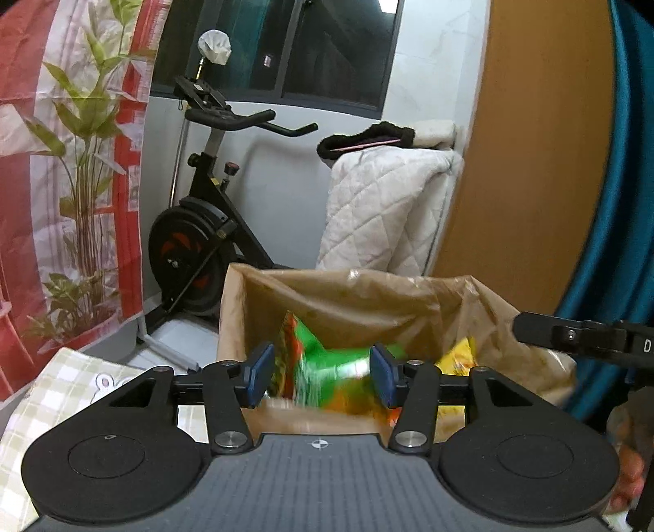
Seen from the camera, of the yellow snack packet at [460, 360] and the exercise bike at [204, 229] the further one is the exercise bike.
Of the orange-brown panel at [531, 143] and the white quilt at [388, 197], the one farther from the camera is the white quilt.
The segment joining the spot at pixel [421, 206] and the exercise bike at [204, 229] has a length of 74.5 cm.
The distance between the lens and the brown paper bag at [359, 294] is 32.7 cm.
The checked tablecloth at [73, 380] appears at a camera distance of 32.4 cm.
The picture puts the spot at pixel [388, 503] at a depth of 4.1 cm.
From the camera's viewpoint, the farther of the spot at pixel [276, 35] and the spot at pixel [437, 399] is the spot at pixel [276, 35].
